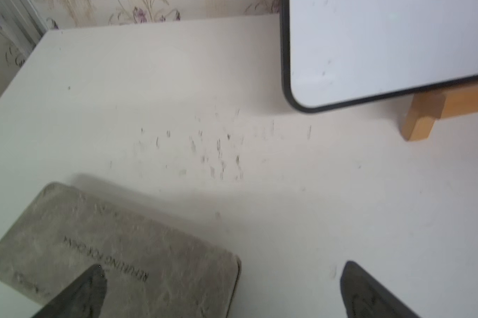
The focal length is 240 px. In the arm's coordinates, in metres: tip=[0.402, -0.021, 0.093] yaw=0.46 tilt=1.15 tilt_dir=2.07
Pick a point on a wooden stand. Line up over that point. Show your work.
Wooden stand: pixel (449, 96)
Spot straight below the gripper: (233, 295)
Gap right in the picture ≈ 0.166 m
Gap up in the picture ≈ 0.112 m
Picture right, in the arm's axes = (cos(yaw), sin(yaw)) = (cos(0.46), sin(0.46)) = (0.896, 0.444)
Picture up, in the arm's axes = (-sin(yaw), cos(yaw)) = (-0.444, 0.896)
Move = gap right * picture right + gap up * picture up = 0.166 * (0.896, 0.444) + 0.112 * (-0.444, 0.896) = (0.099, 0.174) m
Goal = tip + move = (0.402, -0.021) + (0.099, 0.174) = (0.501, 0.153) m
Length of the move = sqrt(0.099^2 + 0.174^2) = 0.200 m
Already lined up (within 0.02 m)? 0.200 >= 0.02, so no
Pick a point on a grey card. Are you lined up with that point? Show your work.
Grey card: pixel (173, 276)
Spot straight below the gripper: (233, 295)
Gap right in the picture ≈ -0.035 m
Gap up in the picture ≈ 0.010 m
Picture right, in the arm's axes = (cos(yaw), sin(yaw)) = (cos(0.46), sin(0.46)) = (0.896, 0.444)
Picture up, in the arm's axes = (-sin(yaw), cos(yaw)) = (-0.444, 0.896)
Move = gap right * picture right + gap up * picture up = -0.035 * (0.896, 0.444) + 0.010 * (-0.444, 0.896) = (-0.036, -0.007) m
Goal = tip + move = (0.402, -0.021) + (-0.036, -0.007) = (0.366, -0.028) m
Length of the move = sqrt((-0.036)^2 + (-0.007)^2) = 0.037 m
Lined up (within 0.02 m)? 0.037 >= 0.02, so no
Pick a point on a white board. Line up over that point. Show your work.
White board: pixel (454, 10)
Spot straight below the gripper: (233, 295)
Gap right in the picture ≈ 0.167 m
Gap up in the picture ≈ 0.153 m
Picture right, in the arm's axes = (cos(yaw), sin(yaw)) = (cos(0.46), sin(0.46)) = (0.896, 0.444)
Picture up, in the arm's axes = (-sin(yaw), cos(yaw)) = (-0.444, 0.896)
Move = gap right * picture right + gap up * picture up = 0.167 * (0.896, 0.444) + 0.153 * (-0.444, 0.896) = (0.082, 0.211) m
Goal = tip + move = (0.402, -0.021) + (0.082, 0.211) = (0.484, 0.190) m
Length of the move = sqrt(0.082^2 + 0.211^2) = 0.226 m
Already lined up (within 0.02 m)? 0.226 >= 0.02, so no
